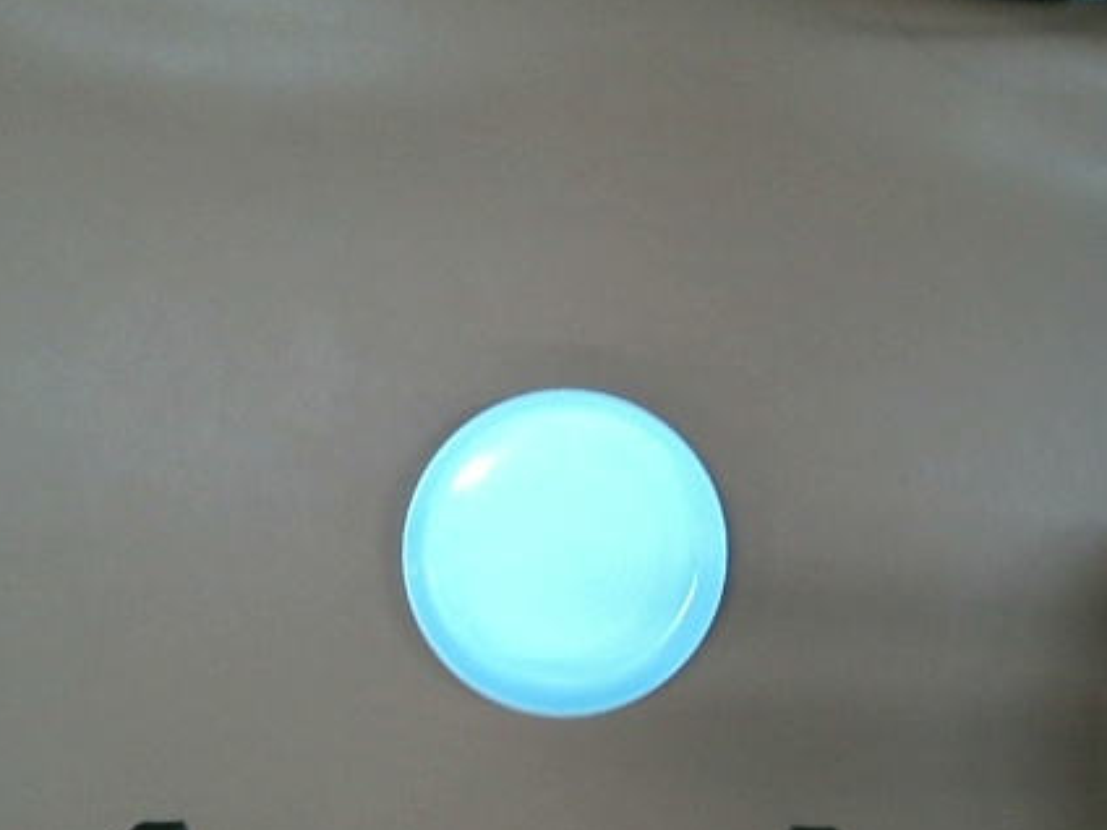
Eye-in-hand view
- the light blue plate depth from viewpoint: 59.2 cm
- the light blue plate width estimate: 18.6 cm
